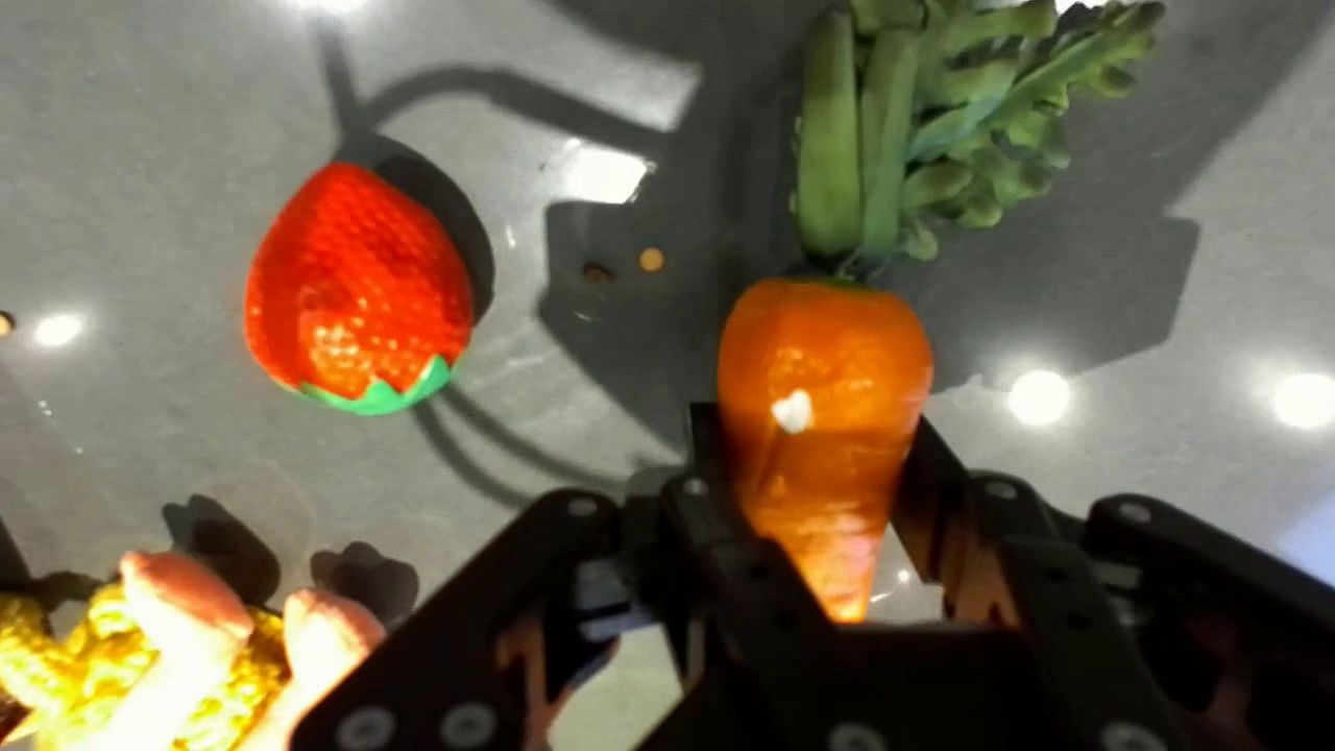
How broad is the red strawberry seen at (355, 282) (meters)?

0.043 m

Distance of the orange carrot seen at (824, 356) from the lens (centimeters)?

13.5 cm

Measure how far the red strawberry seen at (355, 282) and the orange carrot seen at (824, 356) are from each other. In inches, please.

3.5 in

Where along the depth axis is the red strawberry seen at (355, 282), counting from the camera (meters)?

0.143 m

